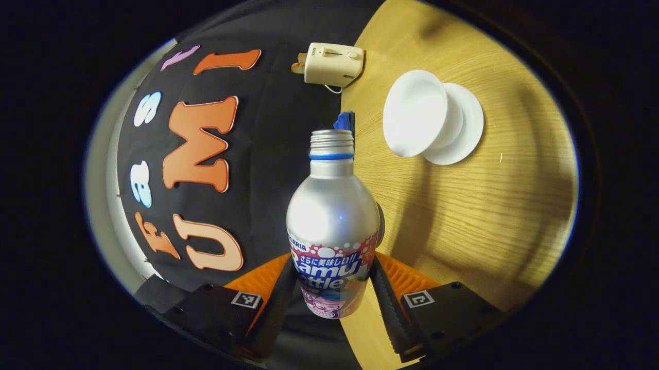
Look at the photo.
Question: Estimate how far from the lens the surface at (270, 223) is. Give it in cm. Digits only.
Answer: 49.2

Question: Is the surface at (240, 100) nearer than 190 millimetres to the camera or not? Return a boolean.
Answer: False

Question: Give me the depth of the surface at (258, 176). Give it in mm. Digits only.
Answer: 469

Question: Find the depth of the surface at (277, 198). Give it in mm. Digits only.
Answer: 494

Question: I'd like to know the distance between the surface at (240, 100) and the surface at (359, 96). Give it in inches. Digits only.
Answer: 15.5

